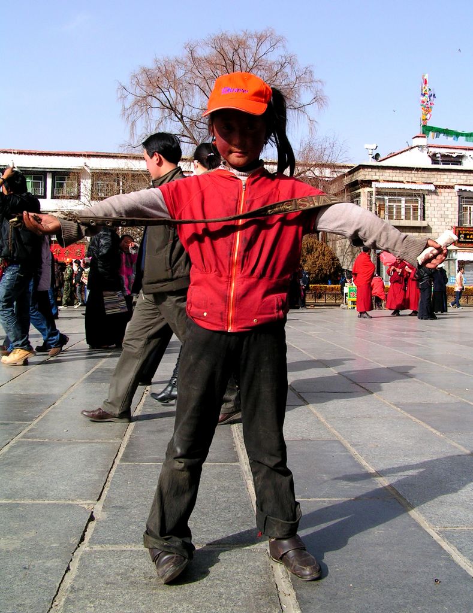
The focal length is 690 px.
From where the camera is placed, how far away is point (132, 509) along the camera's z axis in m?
2.92

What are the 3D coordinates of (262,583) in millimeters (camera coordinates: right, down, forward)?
(85, 911, 2268)

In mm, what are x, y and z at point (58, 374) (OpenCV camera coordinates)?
(-1741, 665, 6746)

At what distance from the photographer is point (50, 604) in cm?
211

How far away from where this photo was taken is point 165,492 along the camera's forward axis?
2385mm

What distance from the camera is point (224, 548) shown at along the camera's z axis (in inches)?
101

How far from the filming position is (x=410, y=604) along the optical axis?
215cm

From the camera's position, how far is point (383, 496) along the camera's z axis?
315cm

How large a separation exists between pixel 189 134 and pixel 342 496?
27.5 metres

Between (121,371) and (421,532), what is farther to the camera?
(121,371)

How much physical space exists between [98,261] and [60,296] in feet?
69.5

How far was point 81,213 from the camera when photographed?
232 cm

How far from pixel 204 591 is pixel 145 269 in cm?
253

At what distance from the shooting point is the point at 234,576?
231 centimetres

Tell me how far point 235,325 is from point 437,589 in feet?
3.53

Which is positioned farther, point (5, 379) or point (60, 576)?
point (5, 379)

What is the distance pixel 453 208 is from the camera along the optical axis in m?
41.9

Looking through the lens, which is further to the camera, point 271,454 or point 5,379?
point 5,379

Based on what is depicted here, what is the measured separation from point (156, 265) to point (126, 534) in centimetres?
204

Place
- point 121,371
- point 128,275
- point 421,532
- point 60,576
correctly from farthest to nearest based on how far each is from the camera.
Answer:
point 128,275, point 121,371, point 421,532, point 60,576

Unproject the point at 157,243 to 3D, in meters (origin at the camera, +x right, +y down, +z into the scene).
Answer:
(-0.50, -0.40, 4.34)

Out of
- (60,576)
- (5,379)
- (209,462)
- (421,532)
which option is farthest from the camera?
(5,379)

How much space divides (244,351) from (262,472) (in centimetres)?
45
